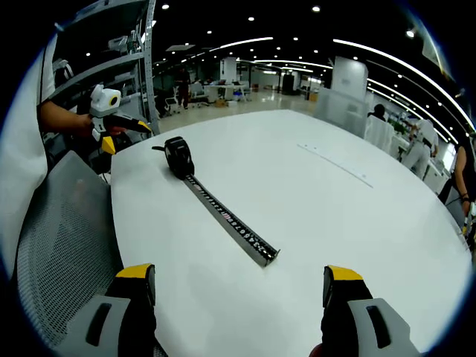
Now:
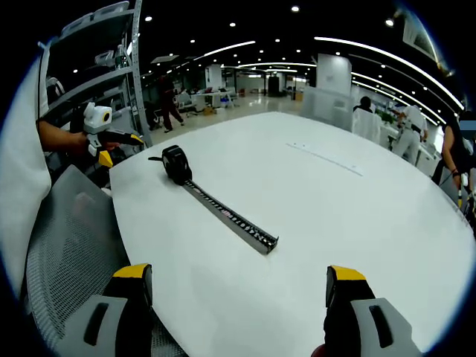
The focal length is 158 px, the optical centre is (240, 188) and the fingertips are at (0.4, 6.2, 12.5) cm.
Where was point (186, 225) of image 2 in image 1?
[182, 224]
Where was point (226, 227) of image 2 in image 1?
[225, 232]
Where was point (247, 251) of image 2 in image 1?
[245, 259]
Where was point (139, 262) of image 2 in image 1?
[140, 262]
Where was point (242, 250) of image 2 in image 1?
[240, 257]
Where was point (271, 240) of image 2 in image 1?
[271, 251]
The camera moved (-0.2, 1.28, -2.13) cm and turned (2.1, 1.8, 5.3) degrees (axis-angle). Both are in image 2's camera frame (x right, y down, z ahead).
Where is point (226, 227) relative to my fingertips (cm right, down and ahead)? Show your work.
Match in image 1: (225, 232)
Lens distortion: small
With the camera's turn undone = (225, 232) rotated by (-2.1, -1.8, -5.3) degrees = (224, 240)
Shift in y = 240 - 227 = 13 px
Pixels from centre = 240 - 188 = 52 px
Depth = (focal length * move down - pixels from centre * move ahead) / shift = (158 * 1.28 - 52 * (-2.13)) / 13 = (202.24 - (-110.76)) / 13 = 313 / 13 = 24.1 cm
Right of the camera ≈ -2.2 cm
Down from the camera ≈ 6.2 cm
From the fingertips = (right, down, depth) - fingertips = (-2.2, 6.2, 24.1) - (0.4, 6.2, 12.5) = (-2.6, 0.0, 11.6) cm
Would closing now pinch that exact spot? no
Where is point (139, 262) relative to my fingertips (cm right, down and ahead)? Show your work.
Match in image 1: (140, 262)
Lens distortion: too large to triangulate
Estimated depth ≈ 19.6 cm
Right of the camera ≈ -16.3 cm
Down from the camera ≈ 12.1 cm
From the fingertips = (right, down, depth) - fingertips = (-16.3, 12.1, 19.6) - (0.4, 6.2, 12.5) = (-16.7, 5.9, 7.1) cm
Would closing now pinch that exact spot? no
